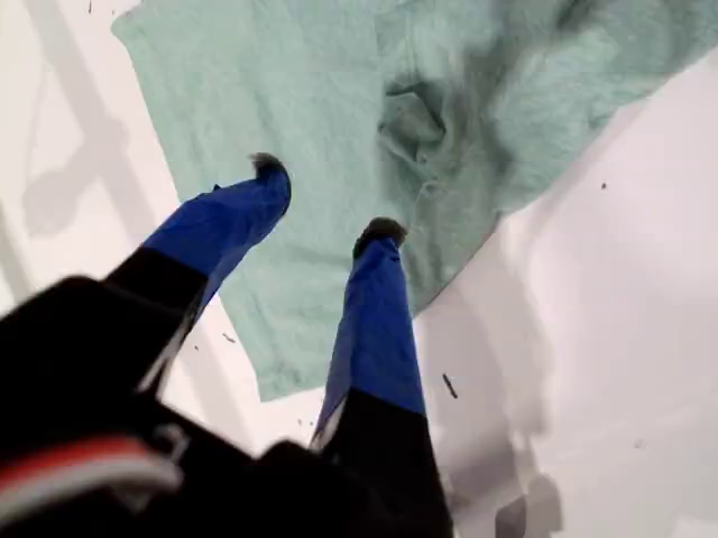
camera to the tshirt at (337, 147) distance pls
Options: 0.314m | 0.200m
0.314m
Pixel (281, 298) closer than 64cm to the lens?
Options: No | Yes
Yes
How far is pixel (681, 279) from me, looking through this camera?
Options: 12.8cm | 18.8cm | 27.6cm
27.6cm
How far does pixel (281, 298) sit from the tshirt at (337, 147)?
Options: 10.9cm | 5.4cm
10.9cm
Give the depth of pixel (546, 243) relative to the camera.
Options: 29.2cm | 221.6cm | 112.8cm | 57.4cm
29.2cm
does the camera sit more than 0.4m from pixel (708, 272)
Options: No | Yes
No
